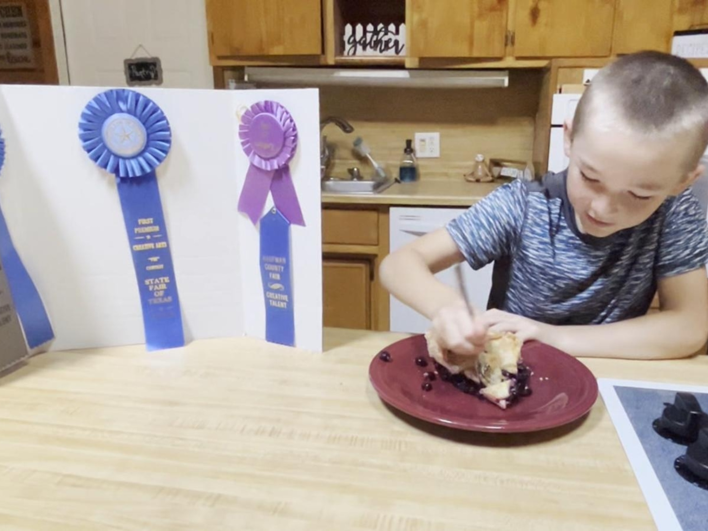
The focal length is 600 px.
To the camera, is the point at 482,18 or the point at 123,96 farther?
the point at 482,18

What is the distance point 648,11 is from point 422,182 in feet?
3.65

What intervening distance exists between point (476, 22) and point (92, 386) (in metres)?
2.02

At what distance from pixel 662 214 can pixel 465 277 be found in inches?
54.5

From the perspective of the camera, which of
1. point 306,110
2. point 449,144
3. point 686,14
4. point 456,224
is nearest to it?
point 306,110

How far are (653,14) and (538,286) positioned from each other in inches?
62.2

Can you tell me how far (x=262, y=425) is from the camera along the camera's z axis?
650mm

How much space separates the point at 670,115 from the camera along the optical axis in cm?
71

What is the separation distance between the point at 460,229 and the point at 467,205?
1254mm

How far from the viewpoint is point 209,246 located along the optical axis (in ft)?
2.84

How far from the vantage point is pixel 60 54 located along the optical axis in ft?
10.00

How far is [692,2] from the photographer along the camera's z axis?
207 centimetres

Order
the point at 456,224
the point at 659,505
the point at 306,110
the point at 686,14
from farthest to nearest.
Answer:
the point at 686,14 > the point at 456,224 > the point at 306,110 > the point at 659,505

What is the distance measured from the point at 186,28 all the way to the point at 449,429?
109 inches

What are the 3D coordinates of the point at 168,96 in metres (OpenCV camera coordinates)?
(-0.24, -0.22, 0.81)

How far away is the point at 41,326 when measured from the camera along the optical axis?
836 millimetres

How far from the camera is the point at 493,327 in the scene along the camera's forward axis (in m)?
0.82

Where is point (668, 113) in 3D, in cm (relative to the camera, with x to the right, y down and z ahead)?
(38, -18, 71)

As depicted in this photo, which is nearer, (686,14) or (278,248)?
(278,248)

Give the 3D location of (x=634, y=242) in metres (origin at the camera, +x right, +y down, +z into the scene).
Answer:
(0.47, -0.04, 0.99)

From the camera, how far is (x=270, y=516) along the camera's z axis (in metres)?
0.51

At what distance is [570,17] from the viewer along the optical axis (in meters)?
2.18

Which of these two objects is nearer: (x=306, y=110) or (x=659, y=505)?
(x=659, y=505)
